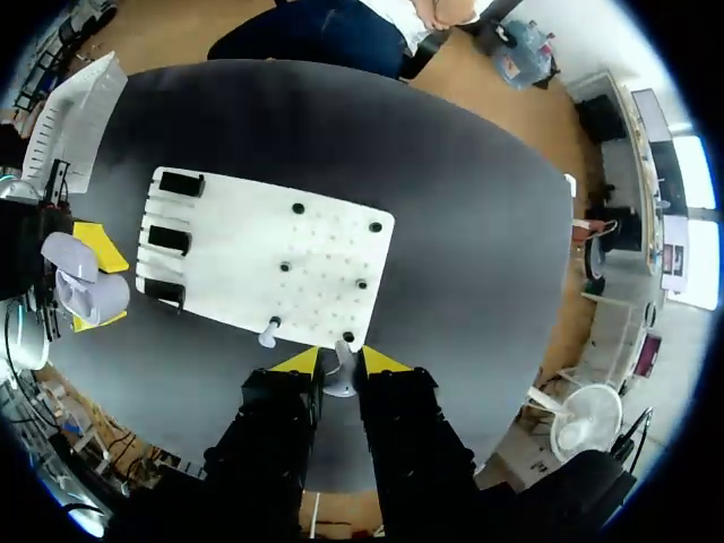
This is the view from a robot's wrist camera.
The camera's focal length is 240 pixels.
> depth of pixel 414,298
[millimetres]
269 millimetres.
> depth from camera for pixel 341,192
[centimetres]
24.8 centimetres.
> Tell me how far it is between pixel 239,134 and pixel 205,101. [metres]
0.084 metres.
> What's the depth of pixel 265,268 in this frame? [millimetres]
238 millimetres.
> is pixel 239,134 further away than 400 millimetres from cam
No.
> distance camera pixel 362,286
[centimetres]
24.4 centimetres.
